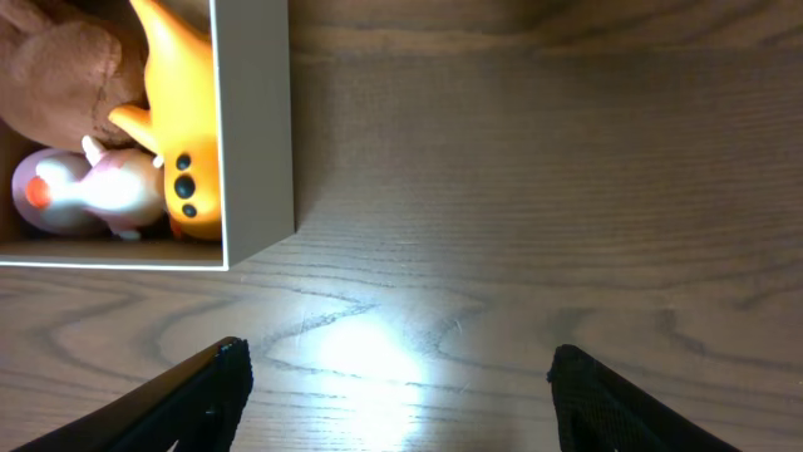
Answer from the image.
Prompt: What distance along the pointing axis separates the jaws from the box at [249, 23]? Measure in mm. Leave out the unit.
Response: 181

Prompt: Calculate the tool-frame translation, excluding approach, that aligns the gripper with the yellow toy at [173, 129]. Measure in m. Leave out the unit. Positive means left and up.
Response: [0.135, 0.022]

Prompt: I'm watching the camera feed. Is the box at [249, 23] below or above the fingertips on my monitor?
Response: above

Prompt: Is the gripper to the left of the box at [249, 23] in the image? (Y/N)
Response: N

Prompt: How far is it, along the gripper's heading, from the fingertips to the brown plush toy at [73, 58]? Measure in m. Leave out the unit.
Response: 0.171

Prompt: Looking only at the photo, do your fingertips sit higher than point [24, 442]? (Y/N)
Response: Y

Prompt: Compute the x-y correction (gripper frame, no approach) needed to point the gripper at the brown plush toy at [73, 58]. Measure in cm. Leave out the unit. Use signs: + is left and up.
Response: [18.3, 6.2]

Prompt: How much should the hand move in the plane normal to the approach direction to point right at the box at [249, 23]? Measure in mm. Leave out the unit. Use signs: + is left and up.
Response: [85, 79]

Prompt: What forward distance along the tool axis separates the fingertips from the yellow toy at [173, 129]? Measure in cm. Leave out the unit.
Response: 17.1

